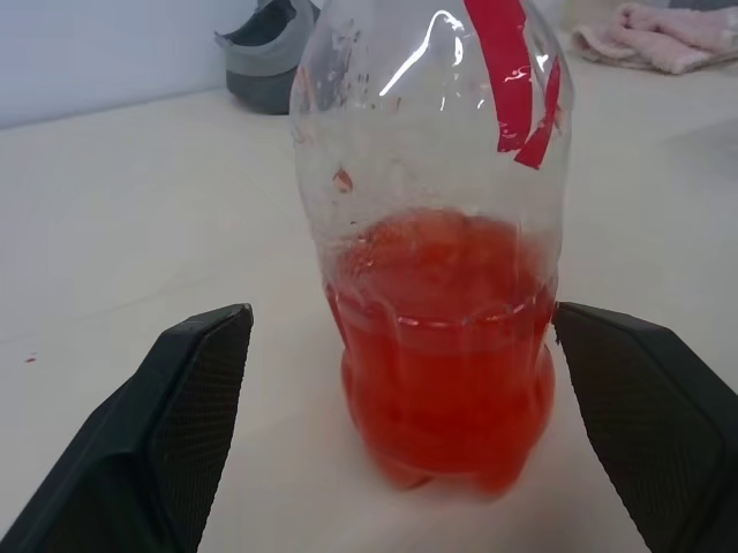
- point column 575, row 334 z distance from camera (millimeters): 94
- farther from camera (point column 238, row 78 vs point column 224, row 326): point column 238, row 78
- point column 522, row 464 z-depth (millimeters): 131
- point column 242, row 336 camera range (millimeters): 97
- viewer distance to point column 682, row 372 (millimeters): 66
- Euclidean distance point column 682, row 372 to point column 238, row 78 (millimeters): 481
